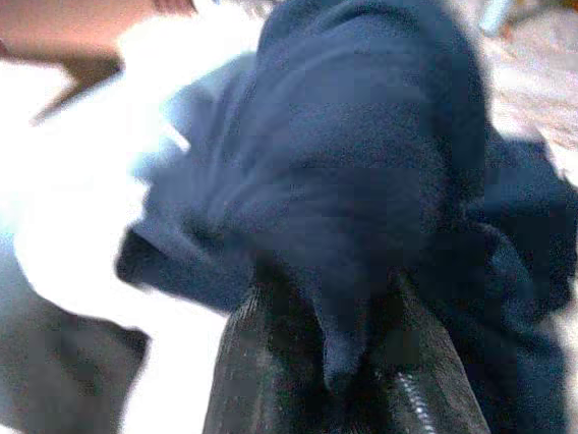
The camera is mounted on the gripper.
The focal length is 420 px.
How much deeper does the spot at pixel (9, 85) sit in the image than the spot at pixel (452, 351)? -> 789 millimetres
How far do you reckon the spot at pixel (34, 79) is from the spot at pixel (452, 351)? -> 1008 millimetres
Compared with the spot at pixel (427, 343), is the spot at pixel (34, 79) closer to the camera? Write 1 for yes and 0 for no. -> 0
